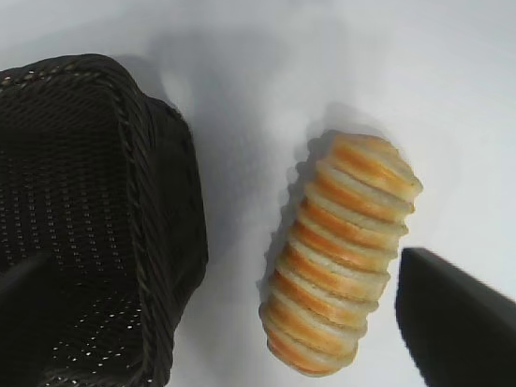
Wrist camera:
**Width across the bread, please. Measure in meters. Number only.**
0.061

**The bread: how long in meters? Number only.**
0.140

